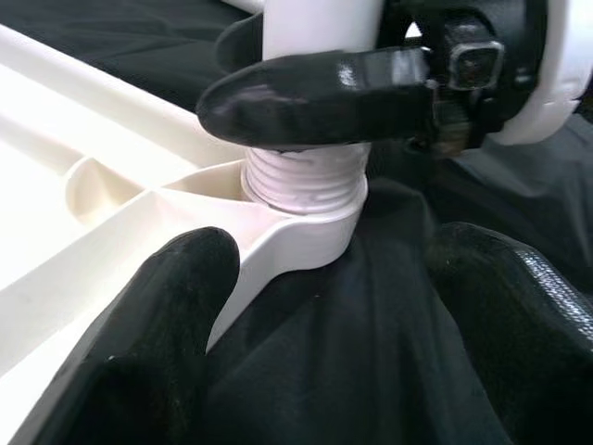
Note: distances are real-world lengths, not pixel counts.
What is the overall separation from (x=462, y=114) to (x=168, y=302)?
82 millimetres

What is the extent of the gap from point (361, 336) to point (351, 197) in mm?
50

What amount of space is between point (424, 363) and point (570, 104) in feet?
0.29

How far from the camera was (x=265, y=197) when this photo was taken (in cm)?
13.2

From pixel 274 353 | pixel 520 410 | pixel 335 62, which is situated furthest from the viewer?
pixel 274 353

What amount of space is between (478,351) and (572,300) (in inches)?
0.86

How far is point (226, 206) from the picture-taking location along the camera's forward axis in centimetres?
13.1

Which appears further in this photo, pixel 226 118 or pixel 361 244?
pixel 361 244

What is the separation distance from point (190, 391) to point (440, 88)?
0.285ft

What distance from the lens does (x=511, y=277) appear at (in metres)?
0.07

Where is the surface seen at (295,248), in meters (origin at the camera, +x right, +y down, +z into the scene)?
(-0.002, 0.010, 0.141)

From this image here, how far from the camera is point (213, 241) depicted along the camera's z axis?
90 mm

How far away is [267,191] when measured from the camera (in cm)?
13.1

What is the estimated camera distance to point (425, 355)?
0.13 meters

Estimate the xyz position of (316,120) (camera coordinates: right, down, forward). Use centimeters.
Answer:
(0.4, -2.5, 9.3)

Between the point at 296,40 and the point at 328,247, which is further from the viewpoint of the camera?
the point at 328,247

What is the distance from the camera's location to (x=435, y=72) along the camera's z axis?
0.291 feet

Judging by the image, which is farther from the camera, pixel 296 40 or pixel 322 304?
pixel 322 304

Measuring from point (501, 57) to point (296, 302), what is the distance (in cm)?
10.3

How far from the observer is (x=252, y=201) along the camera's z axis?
13.4 centimetres

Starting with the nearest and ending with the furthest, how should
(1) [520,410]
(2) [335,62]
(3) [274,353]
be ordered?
(1) [520,410]
(2) [335,62]
(3) [274,353]

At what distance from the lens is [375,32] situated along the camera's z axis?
0.10 m

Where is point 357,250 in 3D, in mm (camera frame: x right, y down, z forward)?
(26, 13, 169)
